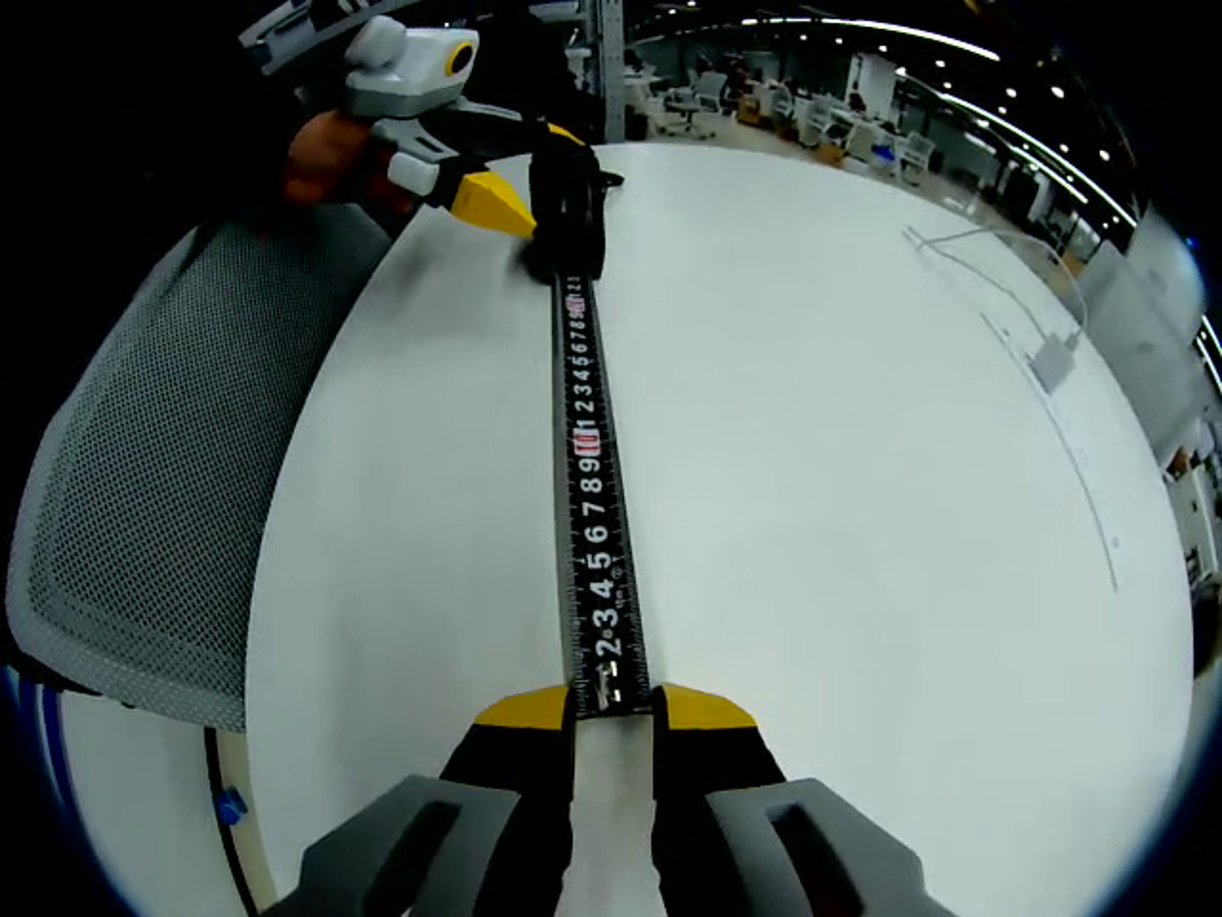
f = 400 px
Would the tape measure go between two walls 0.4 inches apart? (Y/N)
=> N
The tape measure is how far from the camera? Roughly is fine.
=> approx. 4 inches
